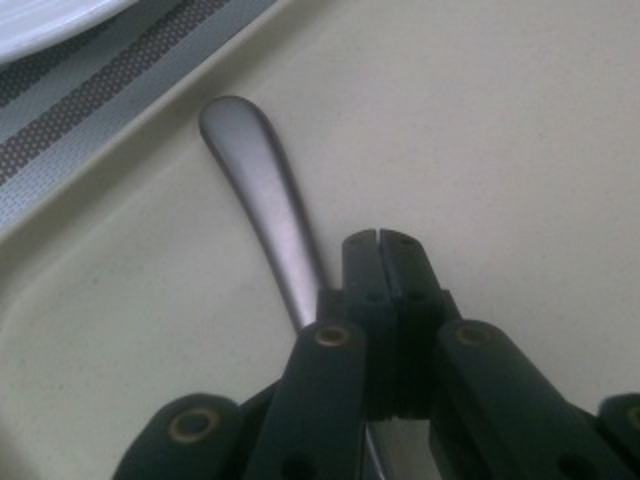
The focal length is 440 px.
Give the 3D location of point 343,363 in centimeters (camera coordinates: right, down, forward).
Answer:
(0.3, 1.8, 6.4)

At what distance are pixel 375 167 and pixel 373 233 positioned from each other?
24 millimetres

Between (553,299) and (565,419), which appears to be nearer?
(565,419)

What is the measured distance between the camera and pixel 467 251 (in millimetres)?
116

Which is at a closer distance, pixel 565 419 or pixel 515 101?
pixel 565 419

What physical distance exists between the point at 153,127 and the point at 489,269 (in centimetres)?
9.9

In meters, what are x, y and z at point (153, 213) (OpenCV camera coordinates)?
(-0.046, -0.007, 0.121)

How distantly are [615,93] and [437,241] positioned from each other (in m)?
0.074

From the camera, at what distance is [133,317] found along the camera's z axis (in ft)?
0.375

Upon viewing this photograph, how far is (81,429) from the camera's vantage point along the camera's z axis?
107mm

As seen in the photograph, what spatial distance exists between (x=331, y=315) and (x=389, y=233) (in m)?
0.030

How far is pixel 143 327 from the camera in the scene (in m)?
0.113

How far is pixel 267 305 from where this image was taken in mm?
114

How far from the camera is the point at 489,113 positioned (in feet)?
0.417

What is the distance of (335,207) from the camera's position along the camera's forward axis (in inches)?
4.74

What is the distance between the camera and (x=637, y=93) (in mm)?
128

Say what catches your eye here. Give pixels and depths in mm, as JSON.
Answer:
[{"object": "metal utensil handle", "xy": [257, 171], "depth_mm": 119}, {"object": "beige tray", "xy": [561, 151], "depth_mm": 123}]

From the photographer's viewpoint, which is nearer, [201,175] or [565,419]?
[565,419]
